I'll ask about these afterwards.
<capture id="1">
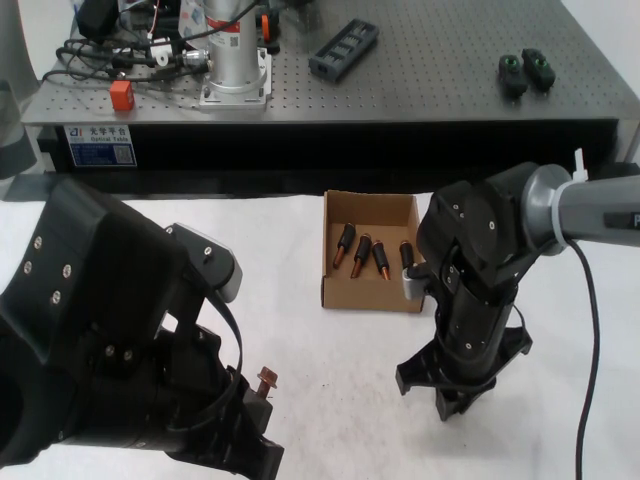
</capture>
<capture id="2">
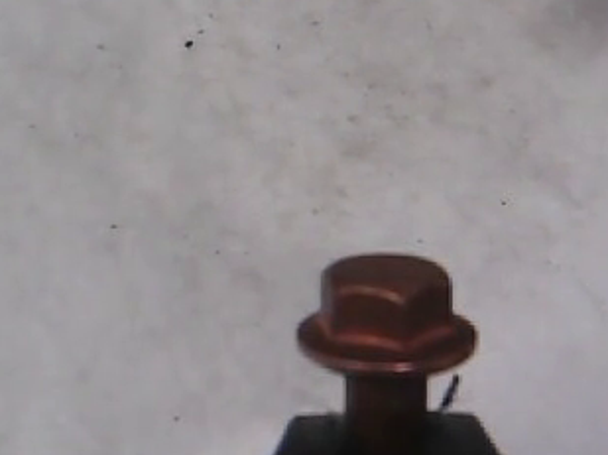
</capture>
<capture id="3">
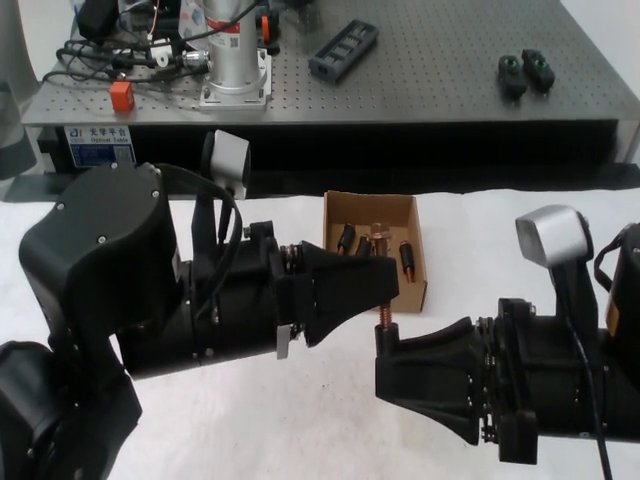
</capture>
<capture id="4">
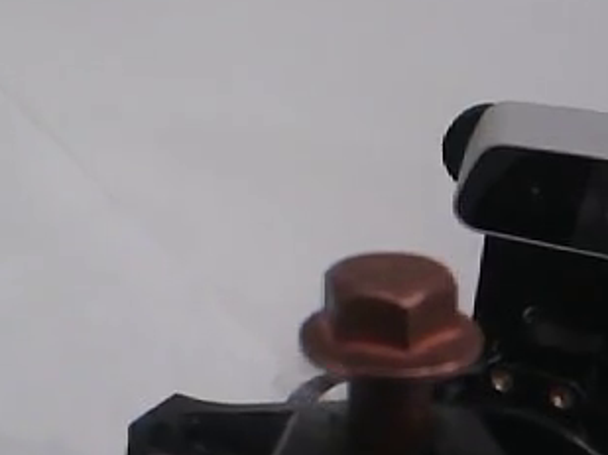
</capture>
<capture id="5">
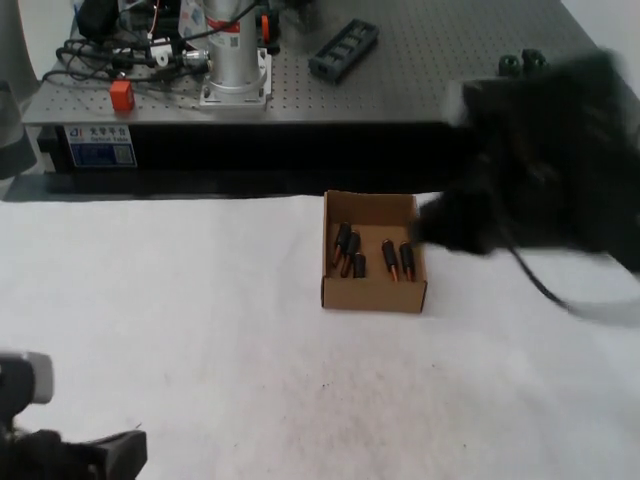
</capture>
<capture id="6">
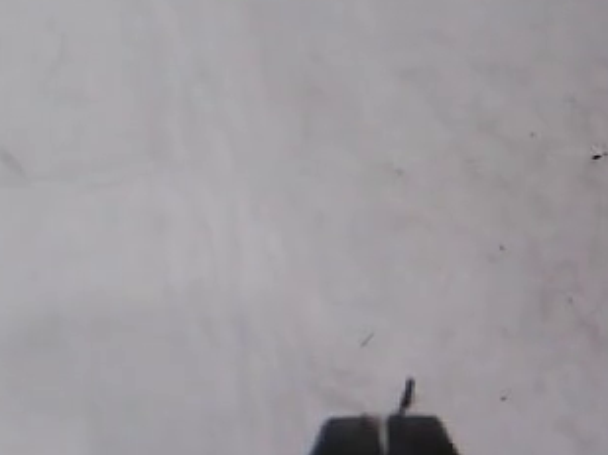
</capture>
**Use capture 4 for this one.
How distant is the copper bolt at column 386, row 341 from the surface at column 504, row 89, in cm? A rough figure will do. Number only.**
54

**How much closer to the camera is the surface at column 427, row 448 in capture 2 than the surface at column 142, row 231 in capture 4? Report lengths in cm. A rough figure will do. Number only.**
60

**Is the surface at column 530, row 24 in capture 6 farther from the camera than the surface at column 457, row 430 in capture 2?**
yes

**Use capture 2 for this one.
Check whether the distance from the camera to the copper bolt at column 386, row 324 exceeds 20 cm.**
no

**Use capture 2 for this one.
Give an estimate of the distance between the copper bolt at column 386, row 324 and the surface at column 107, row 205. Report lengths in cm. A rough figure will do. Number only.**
19

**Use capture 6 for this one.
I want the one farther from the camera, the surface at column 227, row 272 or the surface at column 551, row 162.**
surface at column 551, row 162

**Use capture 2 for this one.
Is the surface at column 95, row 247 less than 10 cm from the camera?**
no

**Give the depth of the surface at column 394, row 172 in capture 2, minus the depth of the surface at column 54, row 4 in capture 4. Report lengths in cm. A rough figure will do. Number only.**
-37

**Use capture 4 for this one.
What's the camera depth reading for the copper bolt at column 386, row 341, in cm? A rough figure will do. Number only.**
10

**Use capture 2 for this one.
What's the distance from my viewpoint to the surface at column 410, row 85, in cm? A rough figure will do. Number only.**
31

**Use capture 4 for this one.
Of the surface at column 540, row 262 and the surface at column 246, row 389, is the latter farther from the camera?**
yes

